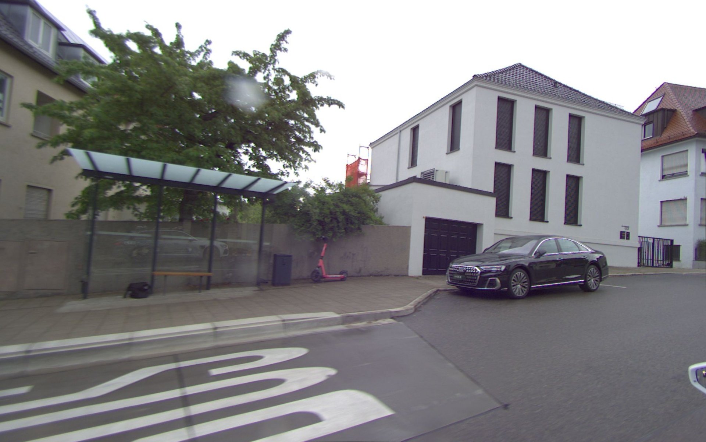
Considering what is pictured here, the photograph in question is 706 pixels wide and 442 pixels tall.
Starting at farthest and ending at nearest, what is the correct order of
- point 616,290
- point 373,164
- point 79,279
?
point 373,164 > point 616,290 > point 79,279

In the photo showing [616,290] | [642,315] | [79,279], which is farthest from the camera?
[616,290]

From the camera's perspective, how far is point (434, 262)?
1355 cm

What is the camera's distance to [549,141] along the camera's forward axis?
56.6 ft

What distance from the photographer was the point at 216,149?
9851 mm

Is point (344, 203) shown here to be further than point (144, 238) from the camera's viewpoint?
Yes

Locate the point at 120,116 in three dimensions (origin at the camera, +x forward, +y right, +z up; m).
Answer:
(8.96, -5.81, 2.54)

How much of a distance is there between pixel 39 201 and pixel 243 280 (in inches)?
342

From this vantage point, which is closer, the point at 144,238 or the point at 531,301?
the point at 531,301

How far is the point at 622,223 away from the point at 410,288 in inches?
629

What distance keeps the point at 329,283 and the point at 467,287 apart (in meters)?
3.69

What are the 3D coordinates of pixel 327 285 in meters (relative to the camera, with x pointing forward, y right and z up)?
(9.23, -0.73, -1.51)

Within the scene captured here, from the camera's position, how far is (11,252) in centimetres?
742

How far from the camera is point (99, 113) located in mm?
8184

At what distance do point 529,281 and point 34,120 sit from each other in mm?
16926

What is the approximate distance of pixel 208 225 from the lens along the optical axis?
30.4 feet

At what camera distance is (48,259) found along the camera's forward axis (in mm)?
7710

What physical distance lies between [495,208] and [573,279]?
700 centimetres

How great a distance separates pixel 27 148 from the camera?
11.7 metres

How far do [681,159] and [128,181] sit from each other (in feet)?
100

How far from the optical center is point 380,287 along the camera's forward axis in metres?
9.03

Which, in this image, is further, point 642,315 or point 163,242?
point 163,242

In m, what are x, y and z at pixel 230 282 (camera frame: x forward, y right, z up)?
(9.43, -3.26, -1.46)
